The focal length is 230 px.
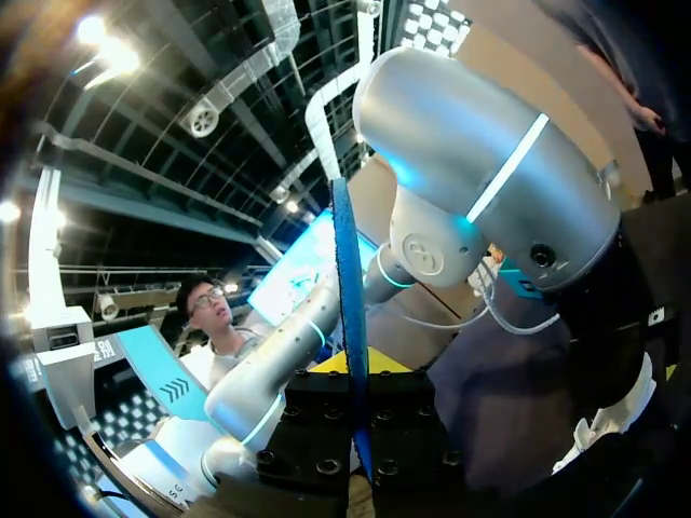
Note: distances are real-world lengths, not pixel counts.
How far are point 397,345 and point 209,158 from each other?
6.183 metres

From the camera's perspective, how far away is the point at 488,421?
41.1 cm

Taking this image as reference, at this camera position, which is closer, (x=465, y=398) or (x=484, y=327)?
(x=465, y=398)

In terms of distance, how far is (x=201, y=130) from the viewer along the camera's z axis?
3.654 metres

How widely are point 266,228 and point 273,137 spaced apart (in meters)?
3.380

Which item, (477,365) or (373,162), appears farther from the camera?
(373,162)

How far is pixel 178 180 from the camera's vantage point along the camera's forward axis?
4158 mm

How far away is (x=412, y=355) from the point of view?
2.061 meters

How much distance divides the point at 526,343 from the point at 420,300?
60.52 inches

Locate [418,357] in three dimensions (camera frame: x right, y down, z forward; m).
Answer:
(0.567, 0.910, 2.062)

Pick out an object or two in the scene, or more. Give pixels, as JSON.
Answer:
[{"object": "insole", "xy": [347, 290]}]

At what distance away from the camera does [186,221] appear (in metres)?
4.553

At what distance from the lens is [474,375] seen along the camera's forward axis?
60.5 cm

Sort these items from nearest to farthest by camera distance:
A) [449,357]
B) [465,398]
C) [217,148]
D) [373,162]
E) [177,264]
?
1. [465,398]
2. [449,357]
3. [373,162]
4. [217,148]
5. [177,264]

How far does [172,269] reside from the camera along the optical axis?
4.858 m

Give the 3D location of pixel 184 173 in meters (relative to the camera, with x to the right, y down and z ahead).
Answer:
(-4.539, -2.371, 4.178)

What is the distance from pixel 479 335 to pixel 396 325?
1.340 metres

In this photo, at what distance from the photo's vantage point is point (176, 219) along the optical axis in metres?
4.240
